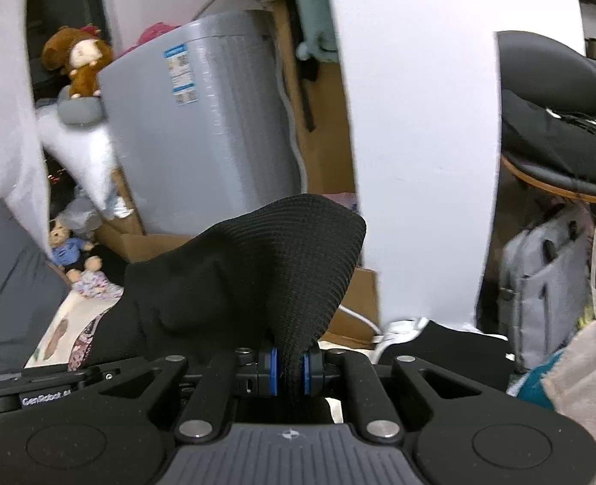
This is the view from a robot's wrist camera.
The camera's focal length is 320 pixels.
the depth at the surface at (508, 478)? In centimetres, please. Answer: 3.4 cm
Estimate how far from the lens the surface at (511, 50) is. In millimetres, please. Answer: 593 mm
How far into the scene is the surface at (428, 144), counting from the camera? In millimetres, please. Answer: 432 mm
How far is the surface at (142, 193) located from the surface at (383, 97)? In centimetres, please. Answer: 76.2 cm
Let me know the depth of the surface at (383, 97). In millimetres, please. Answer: 420 mm
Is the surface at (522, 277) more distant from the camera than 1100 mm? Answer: No
